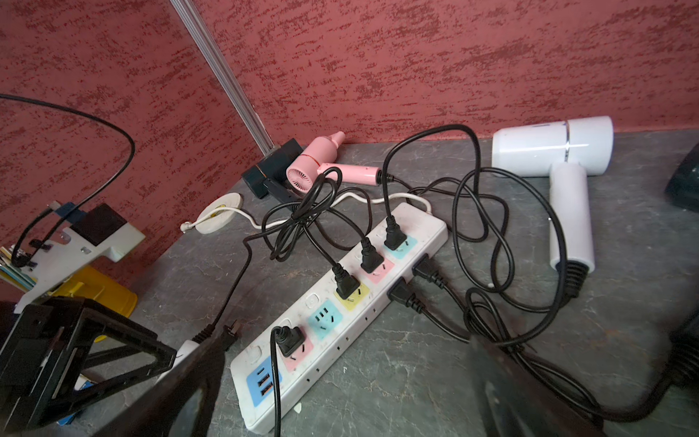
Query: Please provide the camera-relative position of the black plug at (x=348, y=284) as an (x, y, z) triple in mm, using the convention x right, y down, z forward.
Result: [4, 77, 288]
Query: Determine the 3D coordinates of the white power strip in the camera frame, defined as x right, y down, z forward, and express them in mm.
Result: [-15, 112, 279]
